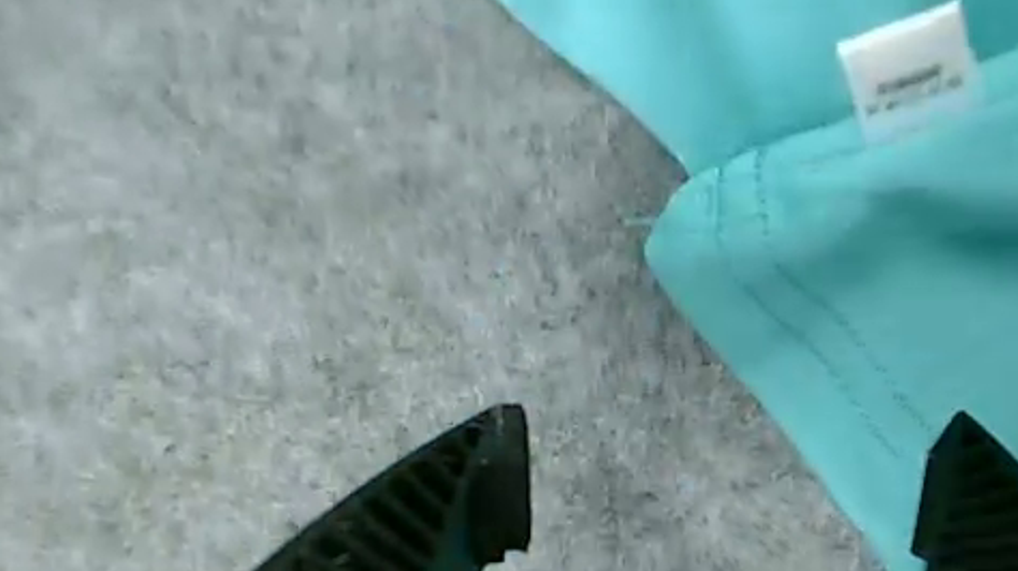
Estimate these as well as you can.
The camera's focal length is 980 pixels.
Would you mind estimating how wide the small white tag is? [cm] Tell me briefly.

Around 1.7 centimeters across.

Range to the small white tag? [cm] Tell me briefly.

Maybe 13.5 centimeters.

